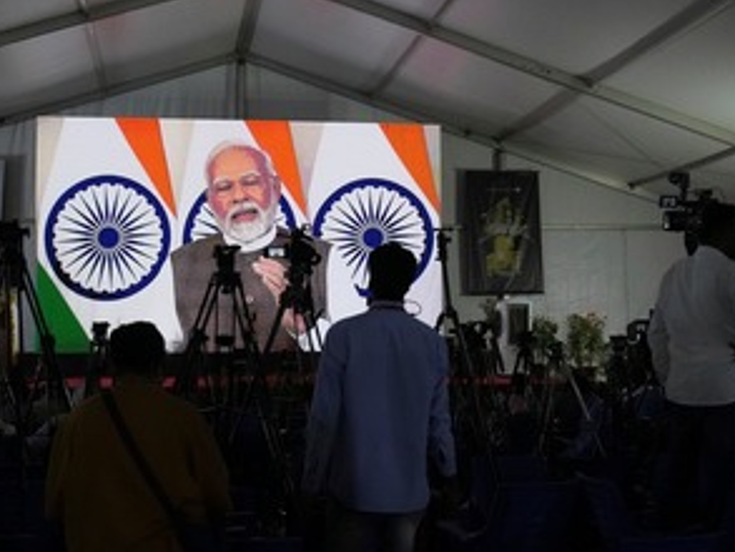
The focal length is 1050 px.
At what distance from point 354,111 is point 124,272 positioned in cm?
434

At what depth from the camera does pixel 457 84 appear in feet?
43.1

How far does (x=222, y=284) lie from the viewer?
6159 mm

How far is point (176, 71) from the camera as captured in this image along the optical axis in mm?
14152

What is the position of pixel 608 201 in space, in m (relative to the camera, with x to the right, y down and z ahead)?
(3.50, -1.07, 15.19)

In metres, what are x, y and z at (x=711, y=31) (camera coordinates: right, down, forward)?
(3.02, -2.15, 9.22)

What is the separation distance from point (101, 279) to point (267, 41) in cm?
393

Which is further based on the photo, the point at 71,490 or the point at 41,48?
the point at 41,48

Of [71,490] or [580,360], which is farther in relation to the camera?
[580,360]

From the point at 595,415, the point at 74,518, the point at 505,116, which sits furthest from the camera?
the point at 505,116

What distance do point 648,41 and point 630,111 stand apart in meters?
2.07

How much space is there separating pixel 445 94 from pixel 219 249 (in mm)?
8105

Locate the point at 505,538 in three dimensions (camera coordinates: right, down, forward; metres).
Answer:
(0.48, 0.92, 3.64)

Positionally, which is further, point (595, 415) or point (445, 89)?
point (445, 89)

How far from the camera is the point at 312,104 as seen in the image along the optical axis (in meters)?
14.6

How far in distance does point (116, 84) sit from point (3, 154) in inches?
67.8

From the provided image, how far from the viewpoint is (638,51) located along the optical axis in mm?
10281

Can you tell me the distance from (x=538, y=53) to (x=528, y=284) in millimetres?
4055

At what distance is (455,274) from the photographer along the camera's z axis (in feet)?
47.4

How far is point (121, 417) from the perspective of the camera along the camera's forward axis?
244 centimetres

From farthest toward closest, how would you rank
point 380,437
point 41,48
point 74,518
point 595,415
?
point 41,48, point 595,415, point 380,437, point 74,518

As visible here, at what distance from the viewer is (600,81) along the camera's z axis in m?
11.5

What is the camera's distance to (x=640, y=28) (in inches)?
385
